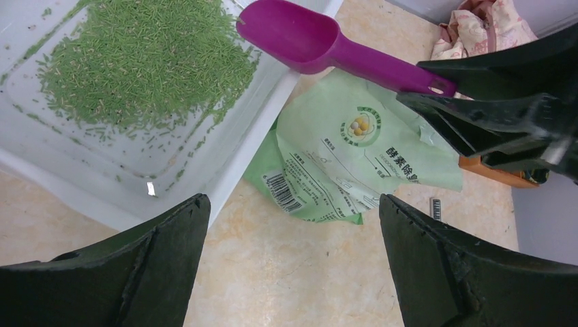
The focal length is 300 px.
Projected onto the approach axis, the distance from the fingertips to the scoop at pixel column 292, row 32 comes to 21 cm.
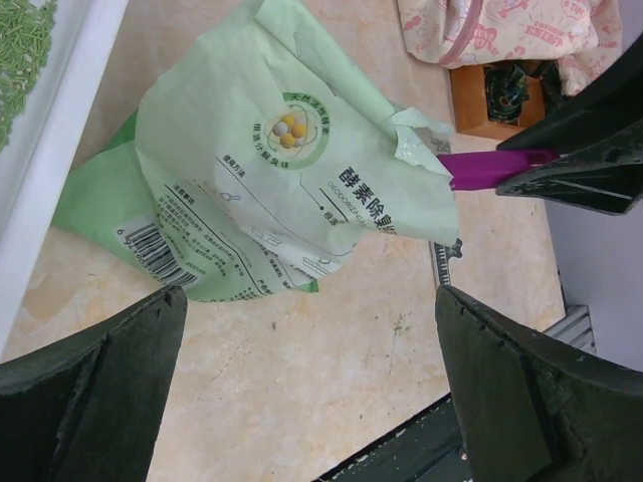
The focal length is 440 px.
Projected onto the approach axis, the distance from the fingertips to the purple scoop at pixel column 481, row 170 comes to 15 cm.
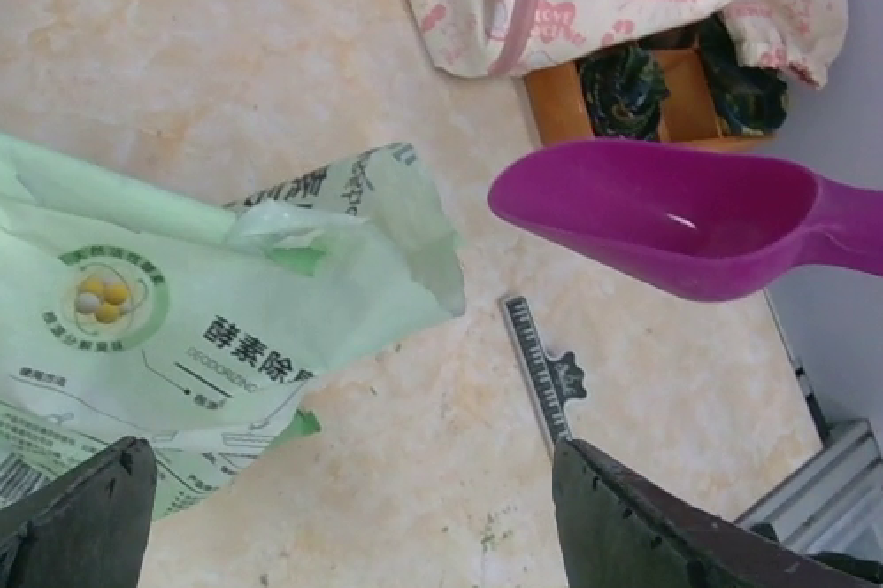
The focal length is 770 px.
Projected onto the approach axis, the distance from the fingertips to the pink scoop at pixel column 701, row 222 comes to 15 cm.
